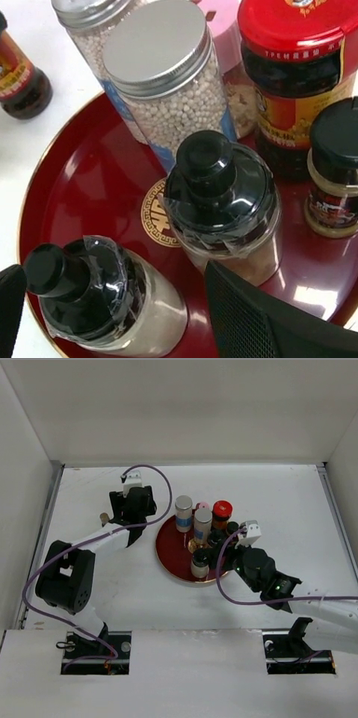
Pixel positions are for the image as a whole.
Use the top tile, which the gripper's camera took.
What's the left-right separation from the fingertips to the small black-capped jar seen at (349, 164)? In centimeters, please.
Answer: Right 11.2 centimeters
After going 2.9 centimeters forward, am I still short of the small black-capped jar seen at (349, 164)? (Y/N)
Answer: Y
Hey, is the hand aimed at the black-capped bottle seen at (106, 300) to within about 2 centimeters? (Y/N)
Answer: N
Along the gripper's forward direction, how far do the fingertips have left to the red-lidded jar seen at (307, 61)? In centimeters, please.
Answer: 9.4 centimeters
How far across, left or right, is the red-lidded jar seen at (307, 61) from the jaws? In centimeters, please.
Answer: Right 9.4 centimeters
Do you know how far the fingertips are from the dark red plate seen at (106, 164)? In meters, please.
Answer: 0.233 meters
